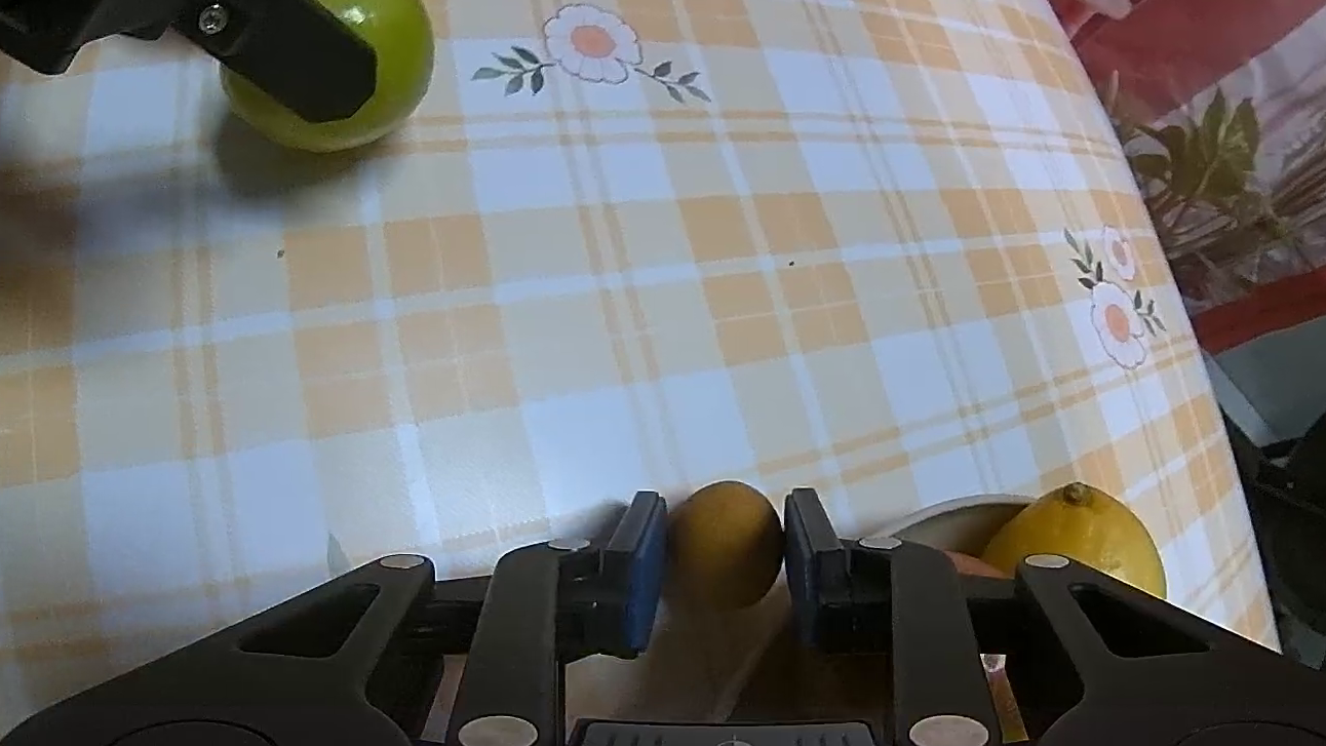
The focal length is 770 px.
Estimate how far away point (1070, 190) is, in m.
0.30
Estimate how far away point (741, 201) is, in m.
0.22
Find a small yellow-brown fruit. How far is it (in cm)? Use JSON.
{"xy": [723, 534], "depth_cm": 13.3}
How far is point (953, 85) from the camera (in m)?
0.29
